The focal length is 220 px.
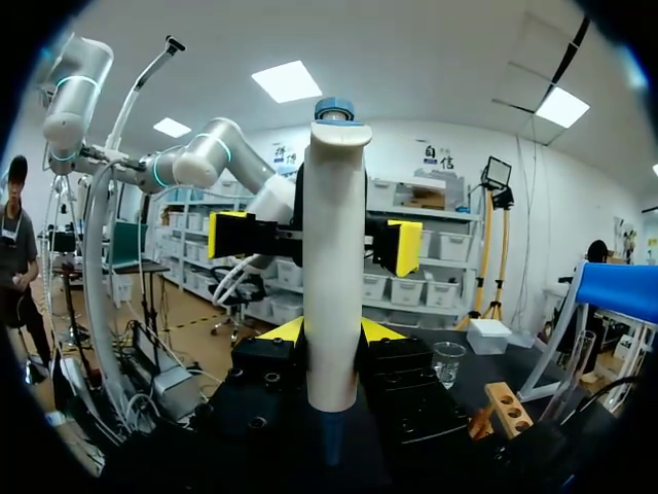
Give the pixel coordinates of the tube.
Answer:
(578, 360)

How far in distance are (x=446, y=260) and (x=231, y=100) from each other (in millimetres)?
3068

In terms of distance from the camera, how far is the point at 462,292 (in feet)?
6.374

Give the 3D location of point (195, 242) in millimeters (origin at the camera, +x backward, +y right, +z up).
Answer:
(-2868, -2120, -36)

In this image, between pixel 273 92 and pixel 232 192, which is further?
pixel 232 192

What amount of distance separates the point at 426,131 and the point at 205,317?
339.6 centimetres

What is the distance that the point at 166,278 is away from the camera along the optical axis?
3024 millimetres

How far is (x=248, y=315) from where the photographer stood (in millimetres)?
2299

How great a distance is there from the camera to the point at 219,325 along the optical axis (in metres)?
1.817

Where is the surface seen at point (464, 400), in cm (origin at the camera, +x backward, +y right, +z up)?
(-25.3, 23.4, -28.7)

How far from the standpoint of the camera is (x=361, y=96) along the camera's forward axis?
6.662ft

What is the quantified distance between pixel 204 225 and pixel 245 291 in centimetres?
147.9

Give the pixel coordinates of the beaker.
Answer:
(447, 362)

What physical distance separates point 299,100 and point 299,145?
66.6 centimetres

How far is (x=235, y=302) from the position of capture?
1611 millimetres

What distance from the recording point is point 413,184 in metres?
1.848

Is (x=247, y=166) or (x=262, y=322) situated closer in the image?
(x=247, y=166)

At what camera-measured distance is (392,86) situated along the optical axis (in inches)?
69.93

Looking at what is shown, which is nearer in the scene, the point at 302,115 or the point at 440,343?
the point at 440,343
